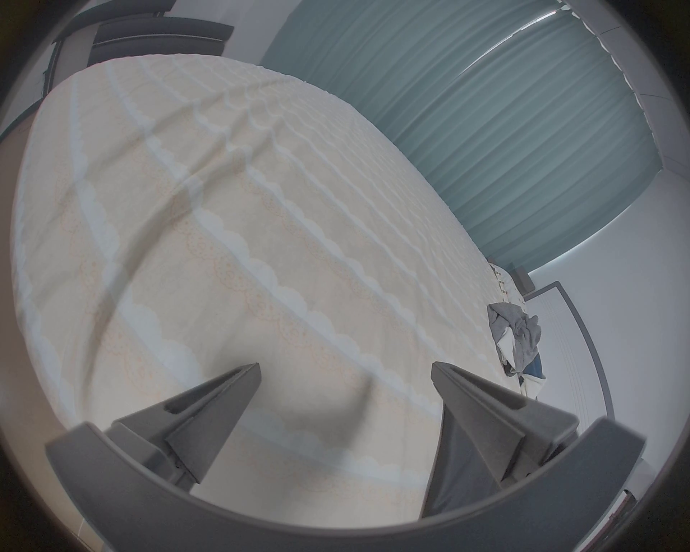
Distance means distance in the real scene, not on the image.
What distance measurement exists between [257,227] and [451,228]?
79.7 centimetres

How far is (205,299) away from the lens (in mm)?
94

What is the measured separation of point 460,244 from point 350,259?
68.1 centimetres

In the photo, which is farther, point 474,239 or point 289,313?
point 474,239

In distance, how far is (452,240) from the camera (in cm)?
60.4

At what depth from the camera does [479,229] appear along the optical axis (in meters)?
1.333

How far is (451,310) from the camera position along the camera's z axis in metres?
0.303

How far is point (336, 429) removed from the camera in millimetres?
103

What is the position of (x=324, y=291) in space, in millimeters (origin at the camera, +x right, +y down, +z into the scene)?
(-16, 13, 154)

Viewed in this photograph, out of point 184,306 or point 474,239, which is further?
point 474,239

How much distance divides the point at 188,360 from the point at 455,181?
1.685 meters

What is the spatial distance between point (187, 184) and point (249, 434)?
0.562 ft

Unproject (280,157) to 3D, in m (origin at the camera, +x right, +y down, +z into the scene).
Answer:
(-0.078, -0.145, 0.199)

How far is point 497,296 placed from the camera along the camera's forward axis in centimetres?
77.7

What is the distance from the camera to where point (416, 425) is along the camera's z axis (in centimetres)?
14.3

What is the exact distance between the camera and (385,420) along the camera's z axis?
0.420 ft

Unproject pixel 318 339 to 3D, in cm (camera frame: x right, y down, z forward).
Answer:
(-1.9, 4.6, 13.0)

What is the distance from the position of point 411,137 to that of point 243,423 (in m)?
1.690

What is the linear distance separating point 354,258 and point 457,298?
0.931 feet

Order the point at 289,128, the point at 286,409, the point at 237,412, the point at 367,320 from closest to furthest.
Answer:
1. the point at 237,412
2. the point at 286,409
3. the point at 367,320
4. the point at 289,128

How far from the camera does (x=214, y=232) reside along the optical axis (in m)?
0.114

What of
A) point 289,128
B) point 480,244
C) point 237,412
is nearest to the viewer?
point 237,412

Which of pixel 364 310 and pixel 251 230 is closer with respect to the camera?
pixel 251 230
